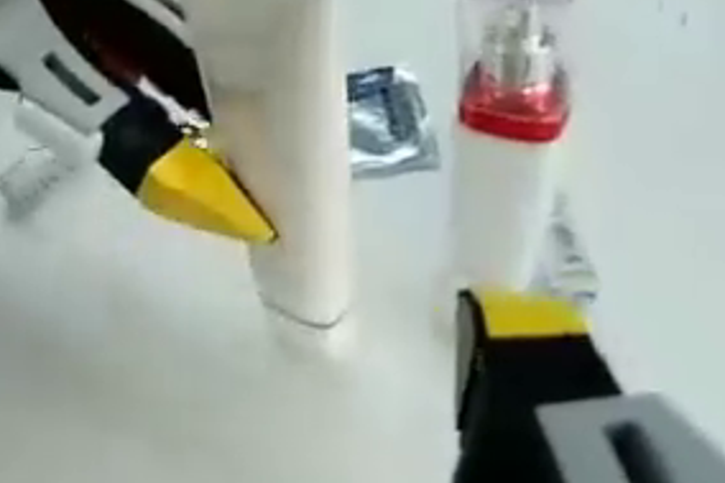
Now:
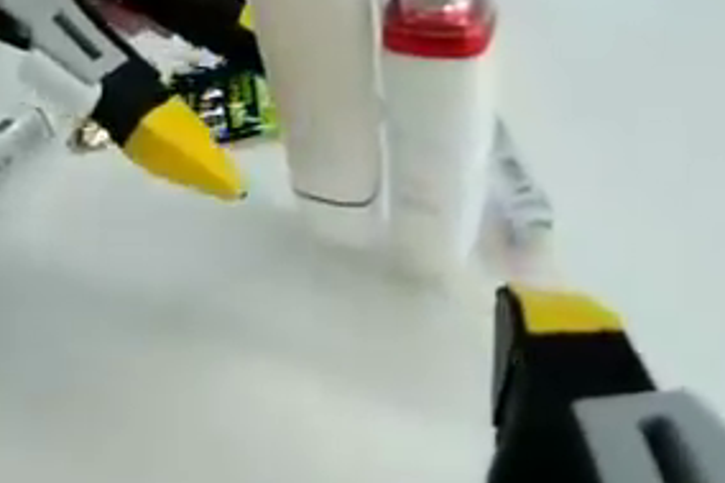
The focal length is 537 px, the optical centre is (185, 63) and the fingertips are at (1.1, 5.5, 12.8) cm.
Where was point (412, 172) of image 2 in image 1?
[474, 244]
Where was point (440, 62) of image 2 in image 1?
[514, 143]
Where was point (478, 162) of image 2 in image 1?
[536, 236]
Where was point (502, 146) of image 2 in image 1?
[557, 217]
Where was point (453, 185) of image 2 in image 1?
[509, 259]
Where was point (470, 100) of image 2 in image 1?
[538, 180]
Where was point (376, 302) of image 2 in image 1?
[419, 353]
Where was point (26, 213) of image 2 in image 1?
[68, 233]
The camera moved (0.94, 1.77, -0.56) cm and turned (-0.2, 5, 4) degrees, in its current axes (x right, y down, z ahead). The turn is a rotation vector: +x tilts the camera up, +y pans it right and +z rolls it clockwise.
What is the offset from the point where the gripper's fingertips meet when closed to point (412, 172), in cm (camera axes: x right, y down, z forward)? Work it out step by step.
In image 1: (474, 244)
Lens distortion: too large to triangulate
Depth by eye ≈ 18.4 cm
Right of the camera ≈ 8.4 cm
Down from the camera ≈ 4.1 cm
From the fingertips = (right, down, depth) - fingertips = (8.4, 4.1, 18.4) - (1.1, 5.5, 12.8) = (7.3, -1.4, 5.6) cm
Would closing now pinch that exact spot? no
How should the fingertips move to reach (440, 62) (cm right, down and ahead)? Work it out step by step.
In image 1: (514, 143)
Lens distortion: too large to triangulate
Depth by eye ≈ 15.4 cm
Right of the camera ≈ 8.0 cm
Down from the camera ≈ 0.0 cm
From the fingertips = (right, down, depth) - fingertips = (8.0, 0.0, 15.4) - (1.1, 5.5, 12.8) = (6.9, -5.5, 2.6) cm
Would closing now pinch that exact spot? no
